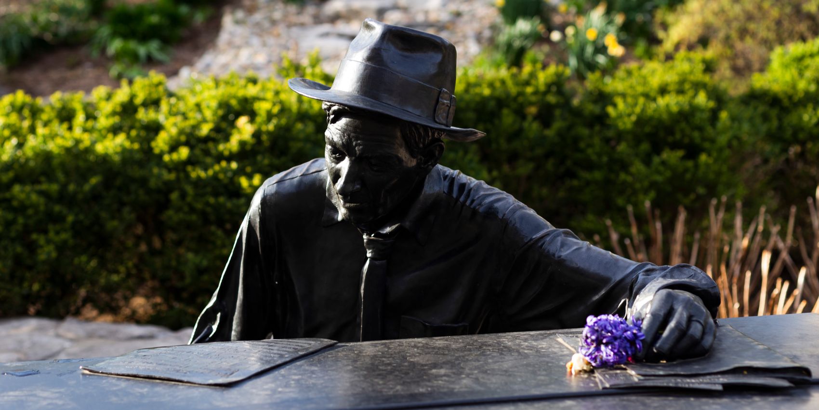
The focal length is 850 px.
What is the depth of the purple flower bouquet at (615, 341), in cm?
198.2
